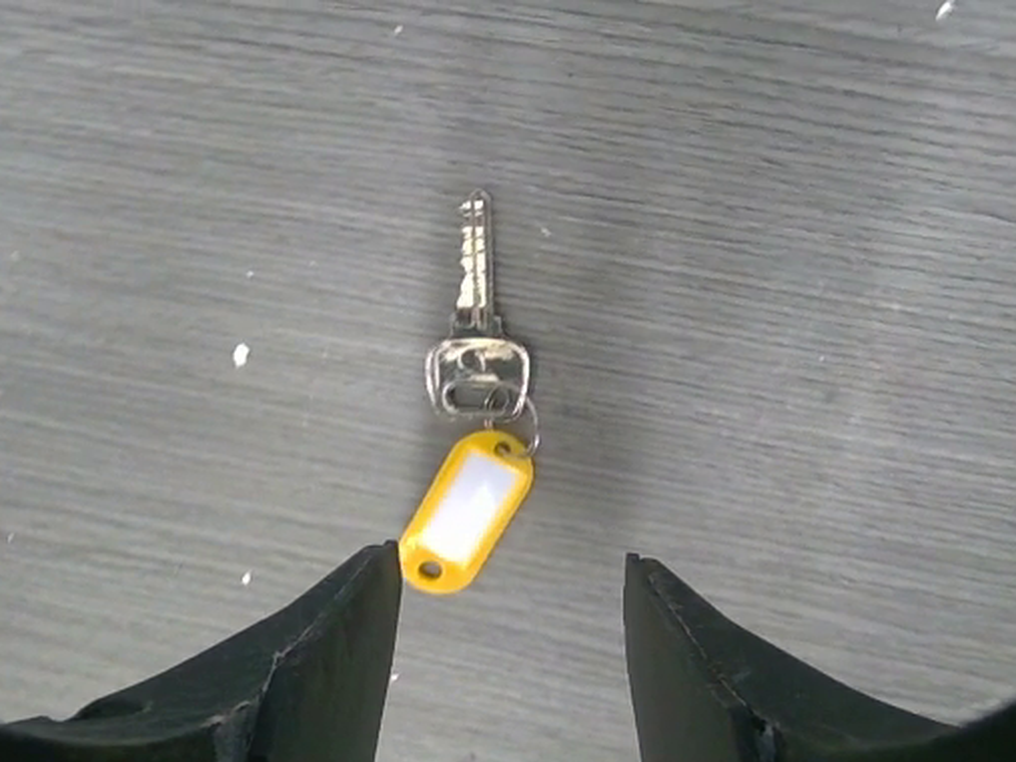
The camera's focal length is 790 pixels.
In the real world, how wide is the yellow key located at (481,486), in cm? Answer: about 2.1 cm
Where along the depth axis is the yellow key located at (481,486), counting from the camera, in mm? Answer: about 195 mm
